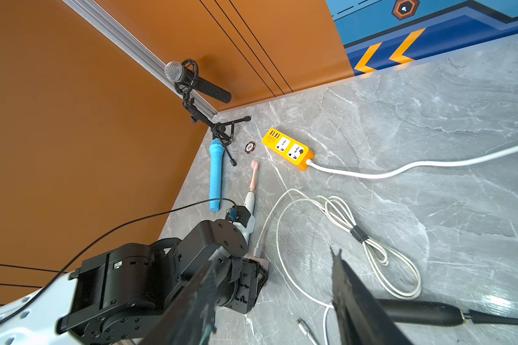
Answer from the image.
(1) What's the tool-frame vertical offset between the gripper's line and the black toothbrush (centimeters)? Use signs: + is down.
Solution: 21.5
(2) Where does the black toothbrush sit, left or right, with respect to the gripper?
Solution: right
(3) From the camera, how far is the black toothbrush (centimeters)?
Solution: 28.0
